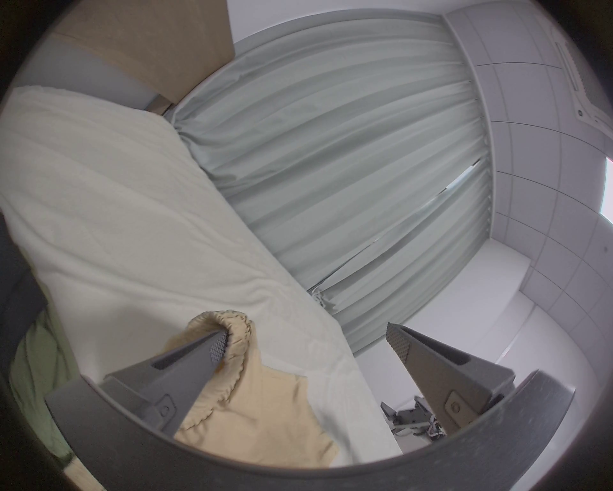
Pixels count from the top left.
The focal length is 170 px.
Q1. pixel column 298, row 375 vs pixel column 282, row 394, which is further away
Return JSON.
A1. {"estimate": "pixel column 298, row 375"}

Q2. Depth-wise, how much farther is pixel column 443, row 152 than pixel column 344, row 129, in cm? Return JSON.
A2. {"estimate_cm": 20.7}

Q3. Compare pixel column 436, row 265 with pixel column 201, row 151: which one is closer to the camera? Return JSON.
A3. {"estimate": "pixel column 201, row 151"}

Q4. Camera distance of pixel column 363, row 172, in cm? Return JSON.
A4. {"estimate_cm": 94.1}

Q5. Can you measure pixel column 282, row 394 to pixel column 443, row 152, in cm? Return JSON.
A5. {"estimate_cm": 178.9}

